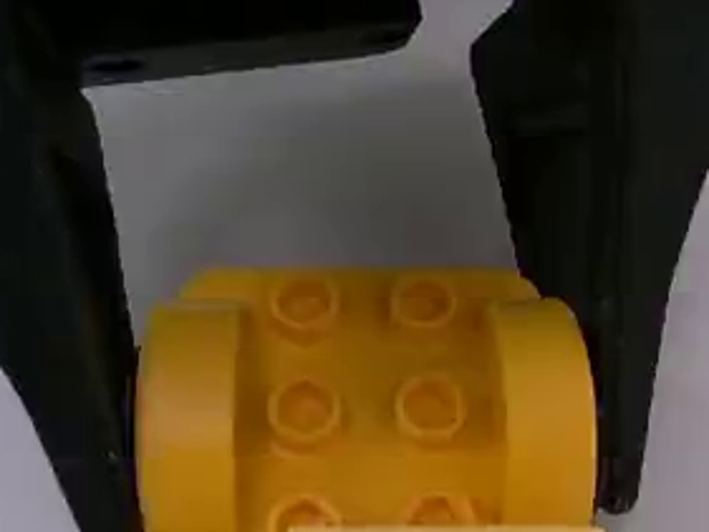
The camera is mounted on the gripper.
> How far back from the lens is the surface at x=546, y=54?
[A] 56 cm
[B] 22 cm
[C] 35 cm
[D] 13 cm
D
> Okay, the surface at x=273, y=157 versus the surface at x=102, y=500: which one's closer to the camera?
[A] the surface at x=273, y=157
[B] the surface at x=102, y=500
B
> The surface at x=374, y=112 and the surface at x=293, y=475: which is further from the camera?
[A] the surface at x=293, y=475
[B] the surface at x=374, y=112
B
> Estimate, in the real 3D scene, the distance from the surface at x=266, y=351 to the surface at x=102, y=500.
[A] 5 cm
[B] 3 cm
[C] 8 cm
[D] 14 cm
B
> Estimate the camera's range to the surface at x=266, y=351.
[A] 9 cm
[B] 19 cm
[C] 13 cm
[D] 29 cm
C
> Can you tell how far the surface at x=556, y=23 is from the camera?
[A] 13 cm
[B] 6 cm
A
